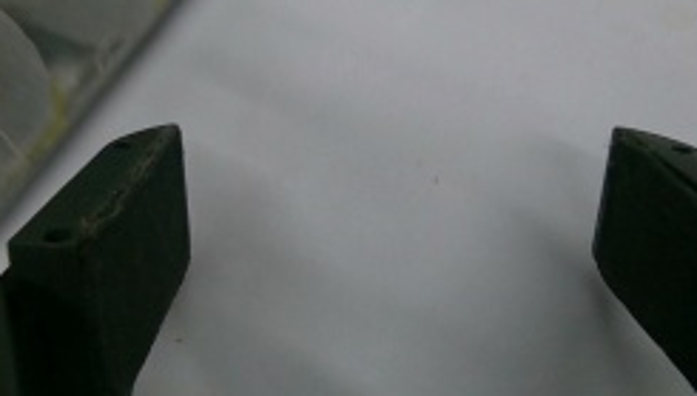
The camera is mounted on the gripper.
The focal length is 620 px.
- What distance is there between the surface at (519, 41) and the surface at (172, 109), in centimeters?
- 7.3 centimeters.
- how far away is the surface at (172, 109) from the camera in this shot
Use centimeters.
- 12.0 centimeters.
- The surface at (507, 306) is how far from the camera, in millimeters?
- 107 millimeters.
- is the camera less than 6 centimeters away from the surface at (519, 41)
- Nope.
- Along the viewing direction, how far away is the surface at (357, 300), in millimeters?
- 107 millimeters.
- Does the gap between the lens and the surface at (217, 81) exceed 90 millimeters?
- Yep.
